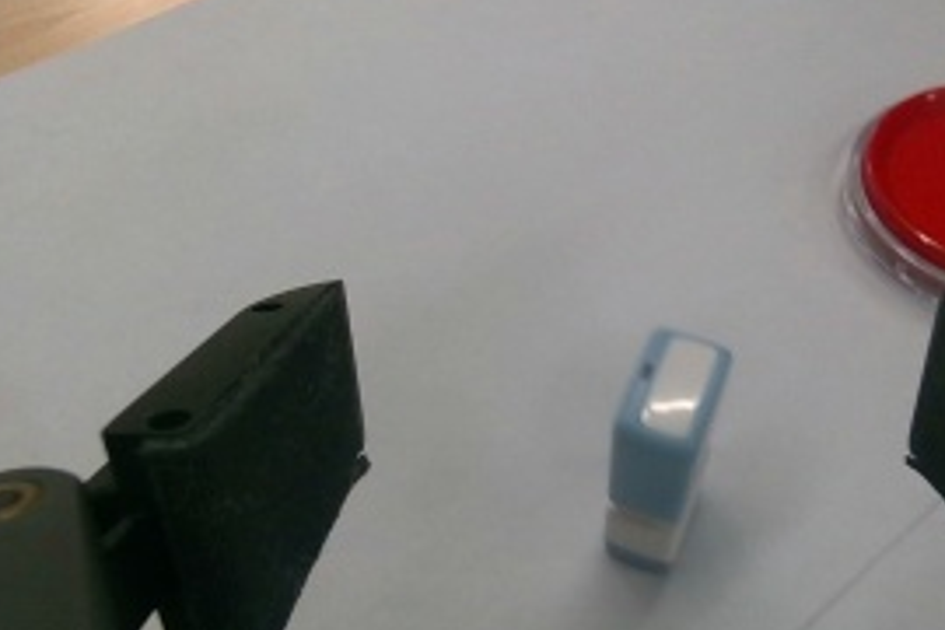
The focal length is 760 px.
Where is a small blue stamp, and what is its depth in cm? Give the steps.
Position in the image: (663, 442)
Edges: (613, 437), (701, 460)
Apparent size = √((701 - 613)² + (460 - 437)²) = 91 px
True size ≈ 1.5 cm
Distance = focal length × true size / apparent size = 760 × 1.5 / 91 = 12.5 cm
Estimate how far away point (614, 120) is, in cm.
23.8
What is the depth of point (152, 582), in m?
0.073
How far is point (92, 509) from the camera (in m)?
0.070
